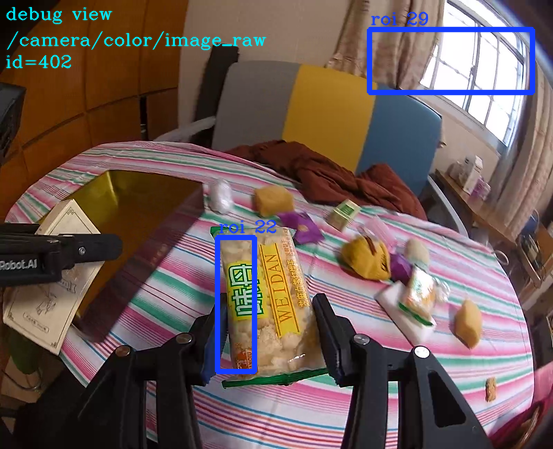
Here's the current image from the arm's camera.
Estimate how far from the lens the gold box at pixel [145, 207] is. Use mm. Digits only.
346

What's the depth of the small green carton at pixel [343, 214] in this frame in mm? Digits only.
360

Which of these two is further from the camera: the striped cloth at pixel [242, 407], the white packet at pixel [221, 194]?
white packet

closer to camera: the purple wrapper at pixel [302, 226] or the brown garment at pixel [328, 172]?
purple wrapper

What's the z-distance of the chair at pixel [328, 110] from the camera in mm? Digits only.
812

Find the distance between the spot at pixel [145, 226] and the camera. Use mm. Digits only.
309

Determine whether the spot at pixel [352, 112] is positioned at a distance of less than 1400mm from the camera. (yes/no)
yes

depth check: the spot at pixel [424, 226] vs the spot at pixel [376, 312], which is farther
spot at pixel [424, 226]

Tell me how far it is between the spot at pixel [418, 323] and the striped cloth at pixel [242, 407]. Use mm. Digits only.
242

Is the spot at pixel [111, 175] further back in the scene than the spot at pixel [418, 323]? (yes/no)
yes

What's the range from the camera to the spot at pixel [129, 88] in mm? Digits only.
753

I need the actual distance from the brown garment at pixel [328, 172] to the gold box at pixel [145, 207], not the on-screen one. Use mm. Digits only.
381

